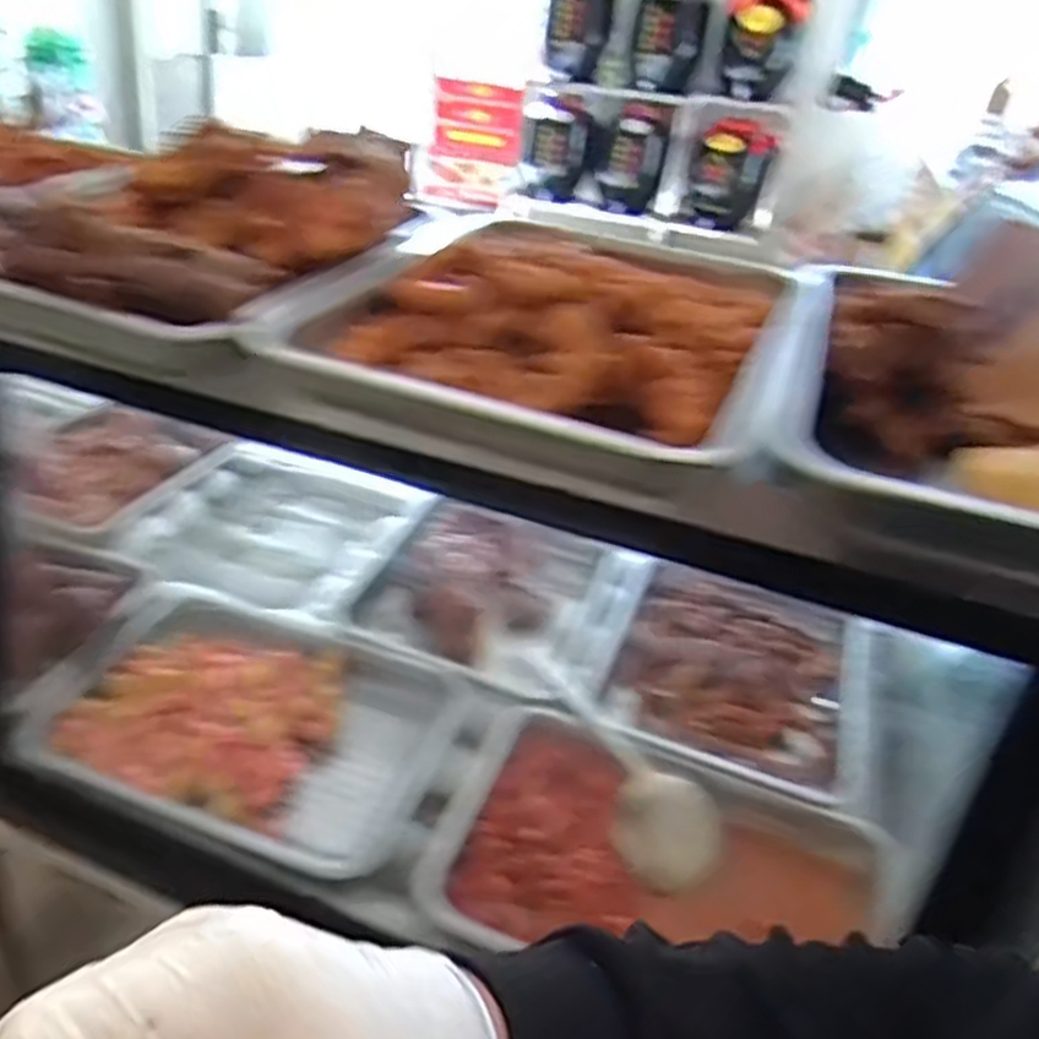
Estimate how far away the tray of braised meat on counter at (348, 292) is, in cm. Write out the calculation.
Edges: (264, 318), (760, 412)
Real size ~ 35.0 cm
Size in pixels = sqrt((760 - 264)**2 + (412 - 318)**2) = 505 px
Focal length ~ 900 px
Distance from the camera = focal length * real size / size in pixels = 900 * 35.0 / 505 = 62.4 cm
